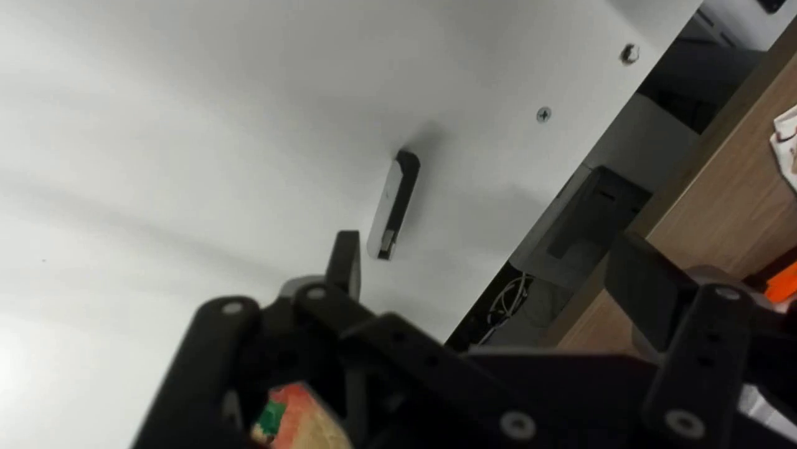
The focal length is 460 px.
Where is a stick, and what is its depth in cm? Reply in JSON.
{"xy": [394, 201], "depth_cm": 20.8}
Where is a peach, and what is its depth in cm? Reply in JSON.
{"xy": [304, 420], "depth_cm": 22.0}
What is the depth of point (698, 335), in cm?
9.1
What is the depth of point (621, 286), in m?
0.15
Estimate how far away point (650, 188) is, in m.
0.97
